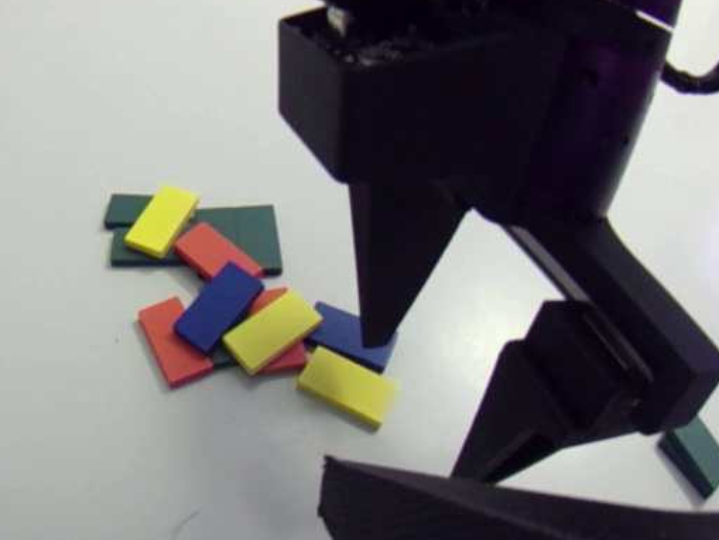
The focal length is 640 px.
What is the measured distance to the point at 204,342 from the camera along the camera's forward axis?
0.894 feet

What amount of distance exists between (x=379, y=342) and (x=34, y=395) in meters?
0.154

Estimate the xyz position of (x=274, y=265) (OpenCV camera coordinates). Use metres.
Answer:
(-0.041, -0.002, 0.312)

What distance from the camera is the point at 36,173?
1.100ft

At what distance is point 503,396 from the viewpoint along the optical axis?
165mm

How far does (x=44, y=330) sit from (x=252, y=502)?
0.129m

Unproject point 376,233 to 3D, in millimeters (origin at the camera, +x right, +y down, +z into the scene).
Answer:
(6, -13, 229)

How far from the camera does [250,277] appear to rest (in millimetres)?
290

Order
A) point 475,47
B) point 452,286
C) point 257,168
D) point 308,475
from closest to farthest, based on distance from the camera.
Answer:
point 475,47 → point 308,475 → point 452,286 → point 257,168

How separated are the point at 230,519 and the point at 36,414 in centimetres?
9.9

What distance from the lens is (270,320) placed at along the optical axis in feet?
0.934

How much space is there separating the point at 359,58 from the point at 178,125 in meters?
0.270

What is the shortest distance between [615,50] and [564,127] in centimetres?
2.5

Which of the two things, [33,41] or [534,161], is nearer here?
[534,161]

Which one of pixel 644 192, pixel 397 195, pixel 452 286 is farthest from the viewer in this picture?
pixel 644 192

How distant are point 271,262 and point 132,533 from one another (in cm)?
14.4

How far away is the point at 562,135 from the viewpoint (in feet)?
0.516

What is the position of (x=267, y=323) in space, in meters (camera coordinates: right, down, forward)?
(-0.041, 0.023, 0.284)

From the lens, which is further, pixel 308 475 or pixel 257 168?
pixel 257 168

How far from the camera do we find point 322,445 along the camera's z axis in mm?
266

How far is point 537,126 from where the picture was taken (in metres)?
0.154

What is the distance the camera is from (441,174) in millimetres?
150

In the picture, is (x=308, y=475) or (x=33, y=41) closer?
(x=308, y=475)
